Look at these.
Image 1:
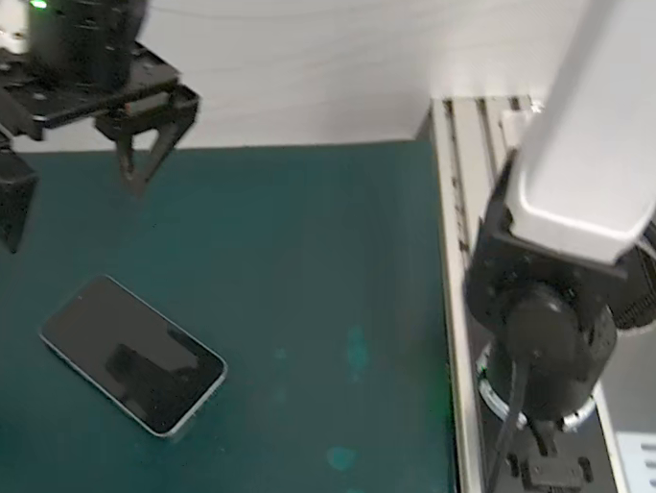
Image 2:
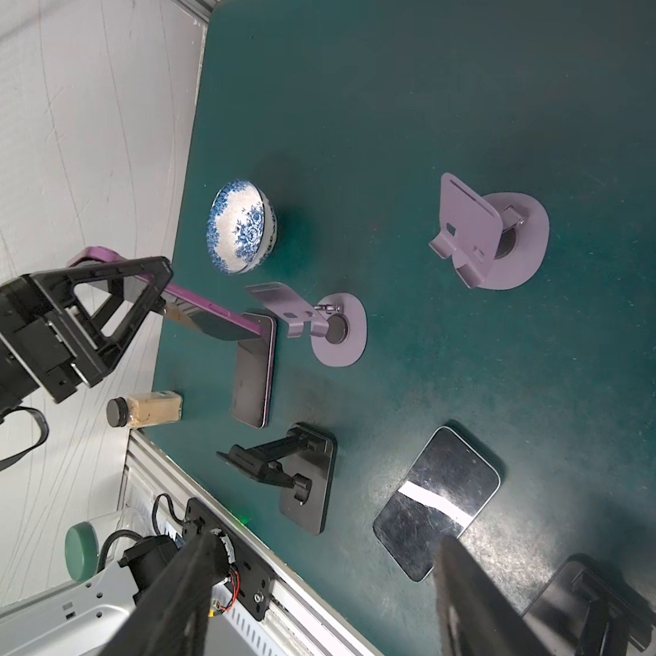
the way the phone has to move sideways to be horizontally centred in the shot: left.
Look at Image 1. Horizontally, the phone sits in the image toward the left.
